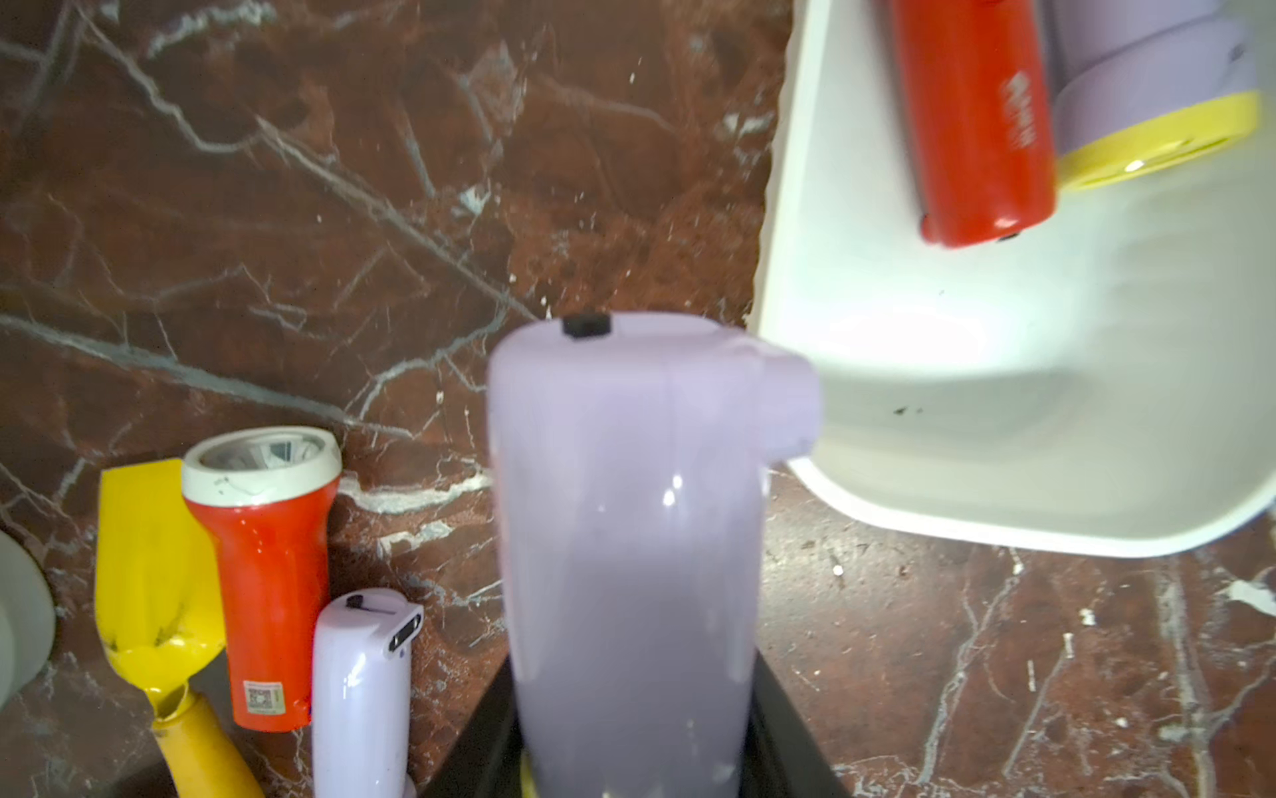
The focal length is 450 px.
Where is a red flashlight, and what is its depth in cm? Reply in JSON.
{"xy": [259, 477], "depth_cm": 15.7}
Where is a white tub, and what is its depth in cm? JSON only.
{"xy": [1047, 372], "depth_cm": 18.7}
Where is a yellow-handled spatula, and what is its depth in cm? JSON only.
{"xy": [157, 594], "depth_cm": 18.5}
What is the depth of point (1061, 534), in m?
0.13
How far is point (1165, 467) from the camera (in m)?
0.15
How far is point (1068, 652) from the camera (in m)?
0.21
